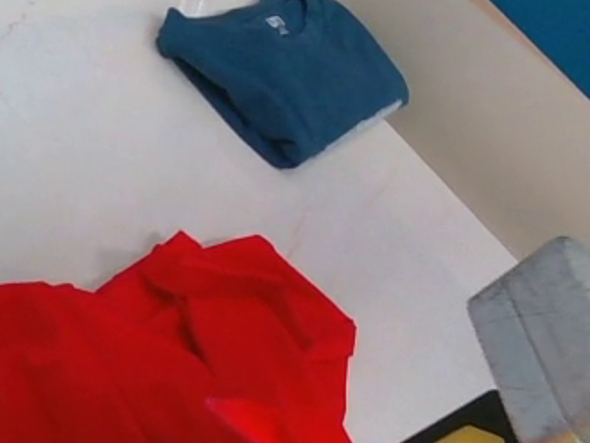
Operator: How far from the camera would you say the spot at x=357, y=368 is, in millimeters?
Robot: ~501 millimeters
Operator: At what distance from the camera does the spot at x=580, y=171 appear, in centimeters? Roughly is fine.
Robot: ~69 centimeters
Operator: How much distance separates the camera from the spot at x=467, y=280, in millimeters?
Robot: ~623 millimeters
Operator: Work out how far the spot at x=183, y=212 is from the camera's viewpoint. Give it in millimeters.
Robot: ~517 millimeters
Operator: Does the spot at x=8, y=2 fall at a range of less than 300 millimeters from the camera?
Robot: no
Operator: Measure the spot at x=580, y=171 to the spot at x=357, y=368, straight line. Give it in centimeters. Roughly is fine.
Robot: ~33 centimeters
